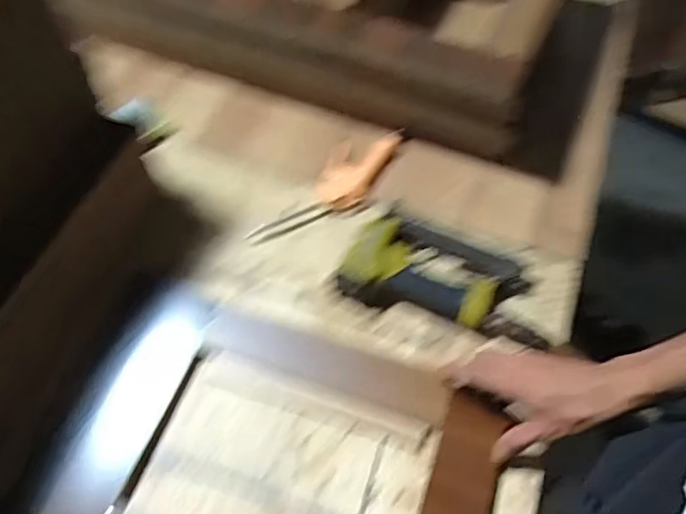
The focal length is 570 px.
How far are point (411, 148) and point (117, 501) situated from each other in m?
0.541

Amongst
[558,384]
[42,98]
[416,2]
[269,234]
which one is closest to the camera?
[558,384]

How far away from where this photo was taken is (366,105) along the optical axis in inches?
30.34

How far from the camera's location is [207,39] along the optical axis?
787 millimetres

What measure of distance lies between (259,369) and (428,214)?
0.285 m

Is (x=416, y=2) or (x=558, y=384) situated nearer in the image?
(x=558, y=384)

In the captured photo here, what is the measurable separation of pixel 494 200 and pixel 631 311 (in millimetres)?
1005

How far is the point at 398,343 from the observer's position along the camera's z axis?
0.635m

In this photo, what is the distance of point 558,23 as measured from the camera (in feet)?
3.057

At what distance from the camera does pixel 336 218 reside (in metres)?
0.718

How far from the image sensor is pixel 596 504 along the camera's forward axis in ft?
1.328

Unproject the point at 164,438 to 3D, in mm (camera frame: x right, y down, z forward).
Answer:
(-183, 185, 581)

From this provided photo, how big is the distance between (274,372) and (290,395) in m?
0.031

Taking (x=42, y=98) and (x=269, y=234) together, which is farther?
(x=269, y=234)

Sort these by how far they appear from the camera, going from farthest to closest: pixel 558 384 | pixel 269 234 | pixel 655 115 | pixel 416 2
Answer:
pixel 655 115
pixel 416 2
pixel 269 234
pixel 558 384

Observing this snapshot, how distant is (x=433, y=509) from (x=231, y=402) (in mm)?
226

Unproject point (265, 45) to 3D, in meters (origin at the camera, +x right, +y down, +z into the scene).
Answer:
(-0.100, -0.274, 0.735)

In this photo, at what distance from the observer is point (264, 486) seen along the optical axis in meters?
0.556

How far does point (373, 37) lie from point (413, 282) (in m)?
0.309

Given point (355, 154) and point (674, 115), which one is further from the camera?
point (674, 115)

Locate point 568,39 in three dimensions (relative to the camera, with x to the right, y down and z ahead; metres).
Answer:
(0.386, -0.372, 0.975)

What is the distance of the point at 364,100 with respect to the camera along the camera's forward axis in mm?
764

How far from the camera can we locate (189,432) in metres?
0.584
